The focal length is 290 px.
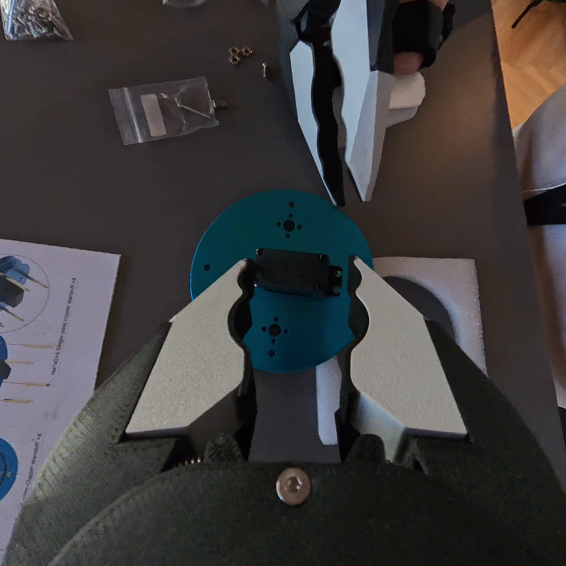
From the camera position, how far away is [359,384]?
0.07 metres

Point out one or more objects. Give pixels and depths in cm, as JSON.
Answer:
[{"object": "instruction sheet", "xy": [16, 351], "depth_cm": 17.7}, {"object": "black servo", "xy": [295, 273], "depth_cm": 15.9}, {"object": "blue round plate", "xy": [286, 343], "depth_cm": 17.8}]

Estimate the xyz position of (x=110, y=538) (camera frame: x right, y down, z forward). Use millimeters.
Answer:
(-26, 40, 46)

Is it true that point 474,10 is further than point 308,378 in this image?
Yes

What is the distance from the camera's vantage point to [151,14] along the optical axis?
0.21 m

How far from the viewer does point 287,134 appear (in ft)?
0.70

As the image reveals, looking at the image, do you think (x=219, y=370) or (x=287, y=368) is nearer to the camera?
(x=219, y=370)

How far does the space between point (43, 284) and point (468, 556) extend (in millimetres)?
226

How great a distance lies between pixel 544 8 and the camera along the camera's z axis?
179.7cm

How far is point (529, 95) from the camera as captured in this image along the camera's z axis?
66.26 inches

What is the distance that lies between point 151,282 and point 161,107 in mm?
122

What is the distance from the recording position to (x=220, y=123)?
210 millimetres

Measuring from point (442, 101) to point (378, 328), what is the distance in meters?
0.24

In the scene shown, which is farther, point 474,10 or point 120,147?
point 474,10

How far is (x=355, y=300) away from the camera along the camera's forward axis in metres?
0.10

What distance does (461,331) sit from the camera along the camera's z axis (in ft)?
0.66

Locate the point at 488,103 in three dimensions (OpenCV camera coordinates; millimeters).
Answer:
(179, -155, 238)

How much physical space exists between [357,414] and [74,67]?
272 millimetres
